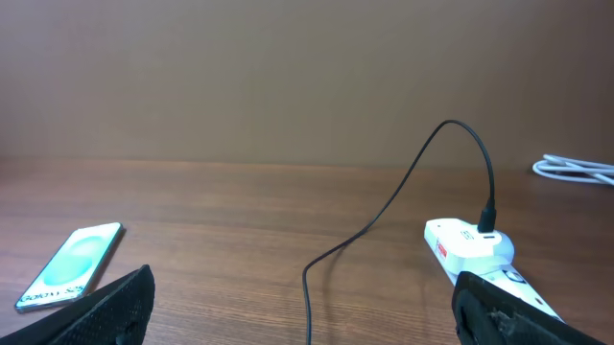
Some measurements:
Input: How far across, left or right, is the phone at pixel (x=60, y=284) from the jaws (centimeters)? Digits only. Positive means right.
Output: -27.7
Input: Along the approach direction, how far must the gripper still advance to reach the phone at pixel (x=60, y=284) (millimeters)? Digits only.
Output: 191
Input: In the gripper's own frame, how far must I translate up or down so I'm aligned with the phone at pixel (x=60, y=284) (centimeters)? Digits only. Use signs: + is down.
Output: 19.1
